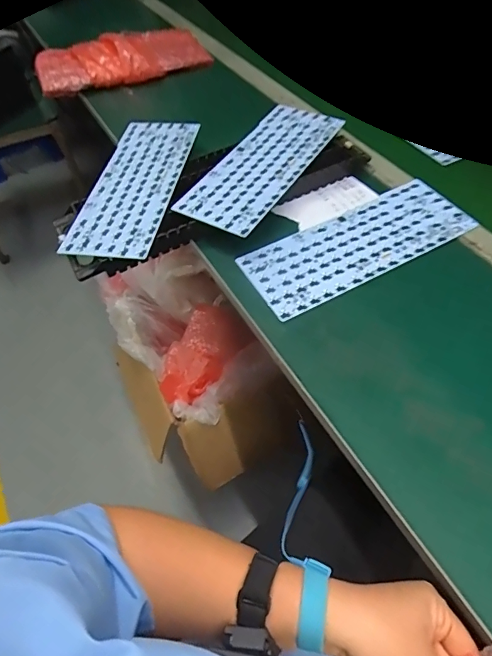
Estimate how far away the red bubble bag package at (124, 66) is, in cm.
90.7
